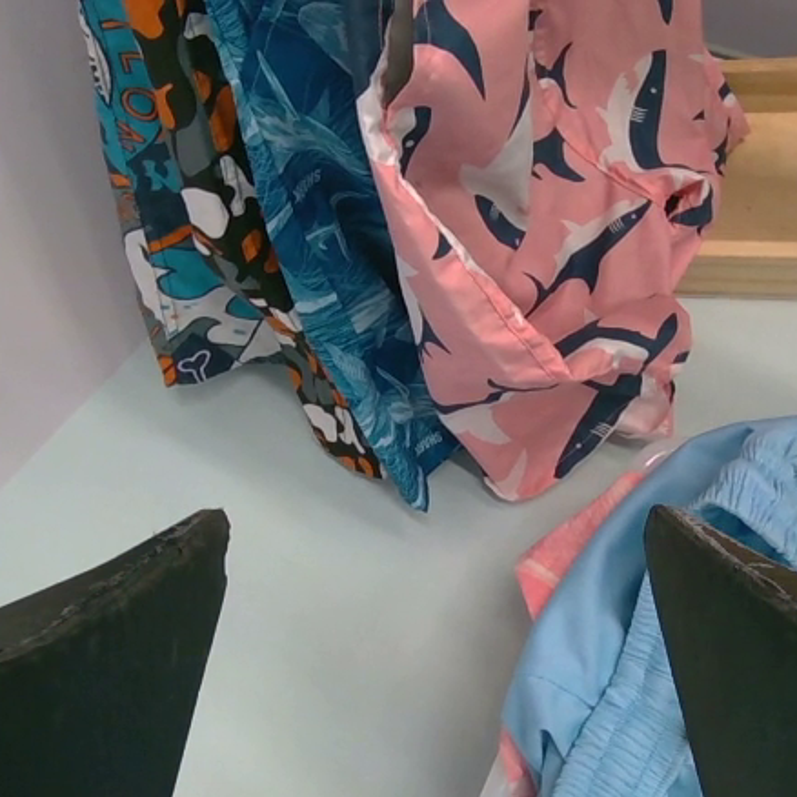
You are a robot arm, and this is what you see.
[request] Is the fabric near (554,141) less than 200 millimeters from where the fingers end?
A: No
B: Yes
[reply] A
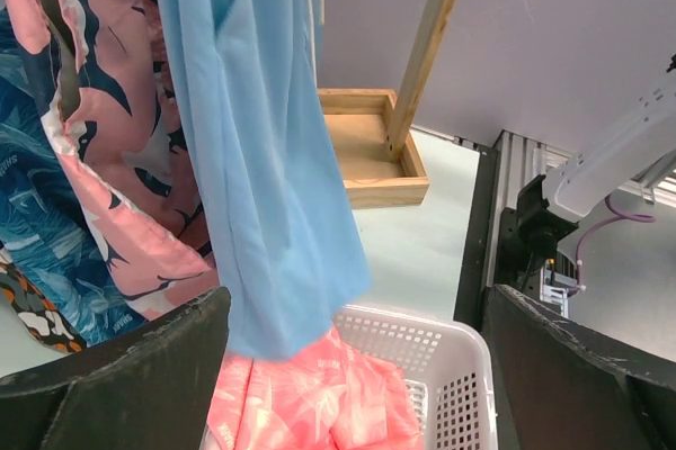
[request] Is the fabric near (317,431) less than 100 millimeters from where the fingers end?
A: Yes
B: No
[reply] B
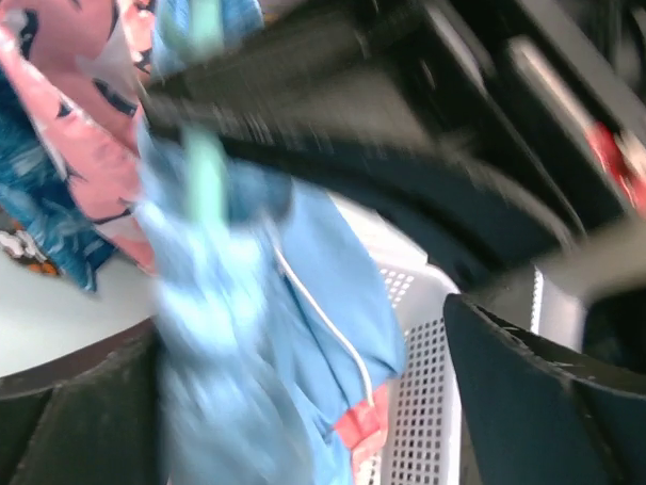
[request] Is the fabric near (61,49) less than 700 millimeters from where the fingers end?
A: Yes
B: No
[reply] A
